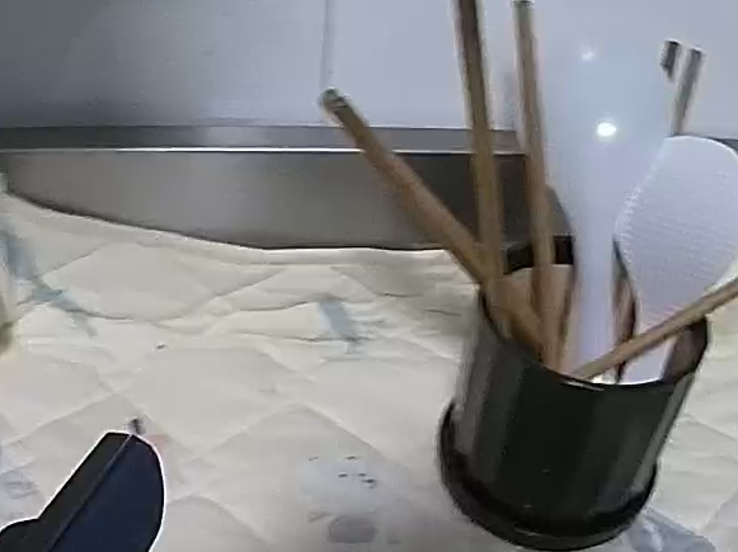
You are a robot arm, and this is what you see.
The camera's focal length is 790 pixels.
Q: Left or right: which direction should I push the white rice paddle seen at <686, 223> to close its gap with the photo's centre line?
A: left
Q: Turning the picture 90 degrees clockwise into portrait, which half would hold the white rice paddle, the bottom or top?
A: bottom
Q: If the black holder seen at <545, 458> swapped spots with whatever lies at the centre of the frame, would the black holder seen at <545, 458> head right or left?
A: left
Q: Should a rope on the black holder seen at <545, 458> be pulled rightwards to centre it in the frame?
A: no
